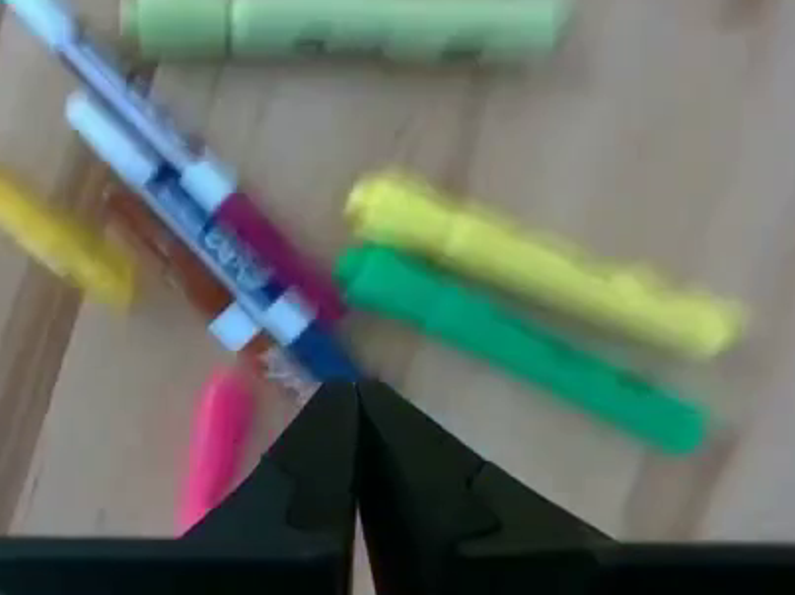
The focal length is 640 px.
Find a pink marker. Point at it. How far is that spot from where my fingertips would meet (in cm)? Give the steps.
Where the fingertips would meet: pixel (364, 413), depth ≈ 11.0 cm
Pink marker: pixel (223, 416), depth ≈ 18.1 cm
Forward = object depth − fingertip depth = 18.1 − 11.0 = 7.1 cm
Right of the fingertips ≈ -3.3 cm
Down from the fingertips ≈ 1.3 cm
Total distance = √(forward² + right² + down²) = √(7.1² + (-3.3)² + 1.3²) = 7.9 cm
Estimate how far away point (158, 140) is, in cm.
17.3
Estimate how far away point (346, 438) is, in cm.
8.1
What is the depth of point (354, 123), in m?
0.187
